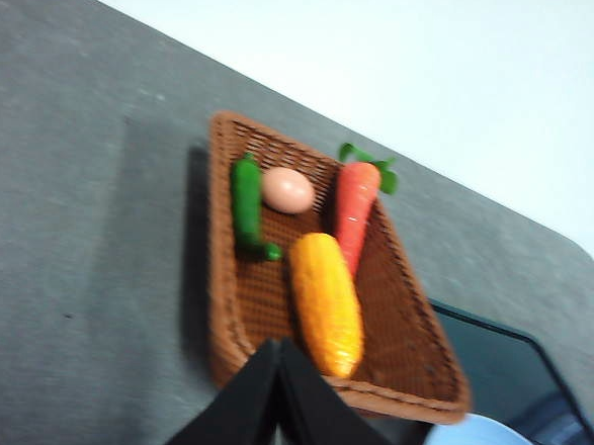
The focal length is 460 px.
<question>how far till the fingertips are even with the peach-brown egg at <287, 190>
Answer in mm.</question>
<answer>328 mm.</answer>
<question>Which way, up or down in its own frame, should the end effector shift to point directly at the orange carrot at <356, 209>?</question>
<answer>Down.</answer>
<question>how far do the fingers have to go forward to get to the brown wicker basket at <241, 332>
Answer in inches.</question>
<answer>4.5 in.</answer>
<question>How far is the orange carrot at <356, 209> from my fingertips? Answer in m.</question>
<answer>0.343 m.</answer>
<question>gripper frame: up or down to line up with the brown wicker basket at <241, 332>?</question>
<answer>Down.</answer>
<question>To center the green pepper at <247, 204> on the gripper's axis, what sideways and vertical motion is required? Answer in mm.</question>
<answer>Left: 28 mm / down: 39 mm.</answer>
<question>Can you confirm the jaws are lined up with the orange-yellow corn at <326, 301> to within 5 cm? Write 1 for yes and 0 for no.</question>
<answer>0</answer>
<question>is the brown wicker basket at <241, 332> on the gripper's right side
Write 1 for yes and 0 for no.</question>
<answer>0</answer>
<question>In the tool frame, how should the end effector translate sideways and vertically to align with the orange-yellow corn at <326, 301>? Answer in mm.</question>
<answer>Right: 34 mm / down: 88 mm.</answer>
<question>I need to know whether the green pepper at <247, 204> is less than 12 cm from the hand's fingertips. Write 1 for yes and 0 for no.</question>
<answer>0</answer>
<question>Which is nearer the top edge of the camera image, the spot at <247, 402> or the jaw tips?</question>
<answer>The jaw tips.</answer>
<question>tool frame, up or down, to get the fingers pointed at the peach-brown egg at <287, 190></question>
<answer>Down.</answer>
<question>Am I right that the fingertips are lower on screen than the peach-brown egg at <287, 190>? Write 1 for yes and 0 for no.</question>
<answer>1.</answer>
